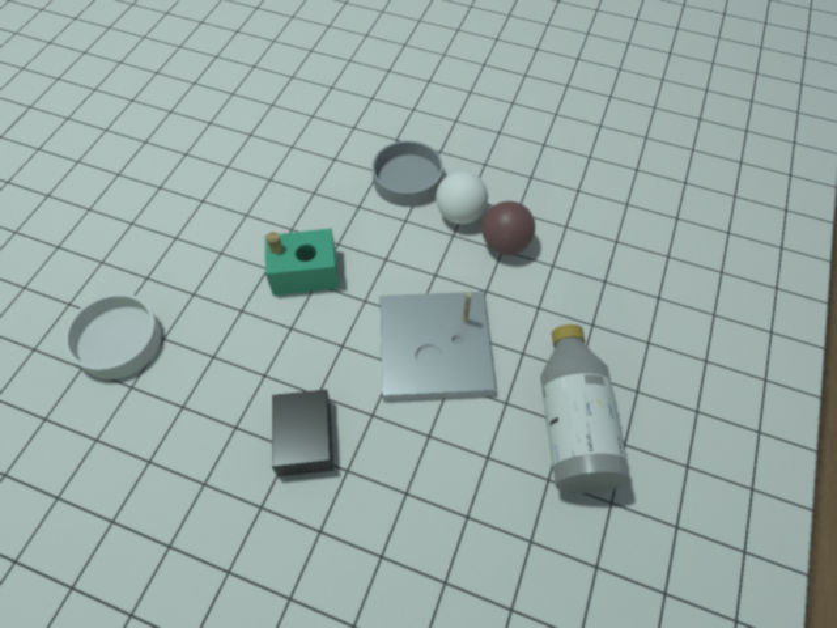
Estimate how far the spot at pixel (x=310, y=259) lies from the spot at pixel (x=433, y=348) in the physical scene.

16.5 cm.

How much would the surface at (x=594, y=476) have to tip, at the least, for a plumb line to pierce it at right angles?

88°.

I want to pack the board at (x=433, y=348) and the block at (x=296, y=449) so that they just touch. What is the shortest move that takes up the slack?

4.9 cm.

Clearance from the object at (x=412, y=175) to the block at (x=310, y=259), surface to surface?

8.7 cm.

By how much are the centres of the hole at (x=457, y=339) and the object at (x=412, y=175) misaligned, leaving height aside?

22.5 cm.

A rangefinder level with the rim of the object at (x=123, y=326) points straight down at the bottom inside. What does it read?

1.9 cm.

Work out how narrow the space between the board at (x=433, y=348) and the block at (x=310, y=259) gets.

4.7 cm.

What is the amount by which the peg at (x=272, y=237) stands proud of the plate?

1.9 cm.

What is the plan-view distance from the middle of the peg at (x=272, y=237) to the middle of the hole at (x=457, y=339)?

20.3 cm.

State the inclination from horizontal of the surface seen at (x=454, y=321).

0°.

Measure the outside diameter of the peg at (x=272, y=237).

1.3 cm.

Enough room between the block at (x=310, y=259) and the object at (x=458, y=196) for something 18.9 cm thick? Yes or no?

No.

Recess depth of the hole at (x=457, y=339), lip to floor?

0.6 cm.

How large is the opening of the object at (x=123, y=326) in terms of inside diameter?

7.8 cm.

